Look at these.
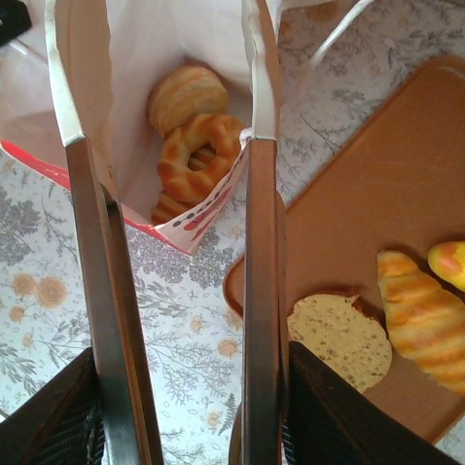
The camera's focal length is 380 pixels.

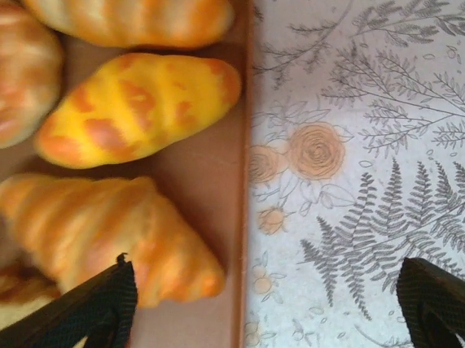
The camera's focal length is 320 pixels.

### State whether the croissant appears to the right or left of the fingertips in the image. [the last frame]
Left

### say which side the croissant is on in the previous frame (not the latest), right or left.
Right

